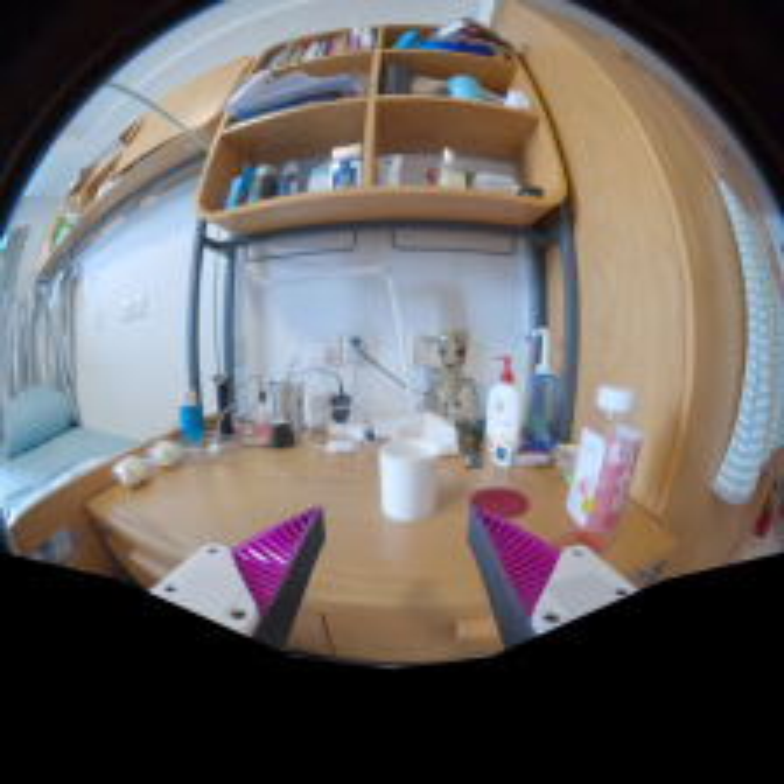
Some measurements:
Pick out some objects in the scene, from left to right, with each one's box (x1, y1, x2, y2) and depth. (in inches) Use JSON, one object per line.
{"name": "blue bottle", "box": [178, 392, 203, 444], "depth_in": 20.9}
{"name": "blue bottle", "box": [280, 161, 298, 196], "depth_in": 20.9}
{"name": "white cup", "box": [378, 441, 438, 522], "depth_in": 13.7}
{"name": "groot figurine", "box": [424, 329, 480, 427], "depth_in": 26.0}
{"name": "red round coaster", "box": [472, 486, 528, 518], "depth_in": 15.8}
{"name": "white pump bottle", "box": [486, 357, 522, 455], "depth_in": 21.6}
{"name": "blue bottle", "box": [525, 329, 560, 441], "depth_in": 27.0}
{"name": "pink plastic bottle", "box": [567, 385, 640, 553], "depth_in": 8.1}

